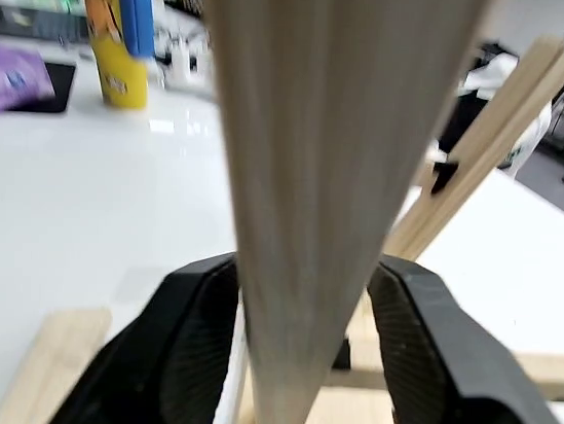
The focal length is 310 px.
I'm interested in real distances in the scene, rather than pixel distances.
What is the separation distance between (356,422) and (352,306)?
16.1cm

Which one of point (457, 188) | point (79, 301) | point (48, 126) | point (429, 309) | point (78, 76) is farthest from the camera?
point (78, 76)

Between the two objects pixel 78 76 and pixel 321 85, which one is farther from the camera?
pixel 78 76

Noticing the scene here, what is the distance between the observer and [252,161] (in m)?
0.048

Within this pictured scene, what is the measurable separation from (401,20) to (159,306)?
64 millimetres

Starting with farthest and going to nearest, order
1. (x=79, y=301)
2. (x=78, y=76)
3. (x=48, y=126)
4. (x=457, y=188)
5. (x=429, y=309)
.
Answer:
(x=78, y=76)
(x=48, y=126)
(x=79, y=301)
(x=457, y=188)
(x=429, y=309)

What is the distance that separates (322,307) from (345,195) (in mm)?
27

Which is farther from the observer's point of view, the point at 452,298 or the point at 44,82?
the point at 44,82

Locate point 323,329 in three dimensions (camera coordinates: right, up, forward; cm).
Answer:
(0.9, -2.7, 6.9)

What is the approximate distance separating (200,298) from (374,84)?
0.177 ft

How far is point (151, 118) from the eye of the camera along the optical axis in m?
0.516

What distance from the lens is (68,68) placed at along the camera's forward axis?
23.18 inches

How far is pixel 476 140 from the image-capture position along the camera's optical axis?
0.181 metres

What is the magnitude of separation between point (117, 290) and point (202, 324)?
217 millimetres

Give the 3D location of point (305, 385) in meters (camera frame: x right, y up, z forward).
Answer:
(0.007, -0.049, 0.083)

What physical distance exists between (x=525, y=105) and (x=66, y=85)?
0.615m

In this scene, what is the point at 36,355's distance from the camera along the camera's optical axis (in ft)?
0.652

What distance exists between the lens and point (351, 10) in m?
0.038

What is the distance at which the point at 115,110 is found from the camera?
1.669 feet

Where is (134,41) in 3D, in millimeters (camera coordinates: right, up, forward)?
(-198, 227, 456)

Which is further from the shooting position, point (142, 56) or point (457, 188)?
point (142, 56)

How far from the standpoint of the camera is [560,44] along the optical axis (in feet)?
0.490

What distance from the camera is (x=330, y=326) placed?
68 mm
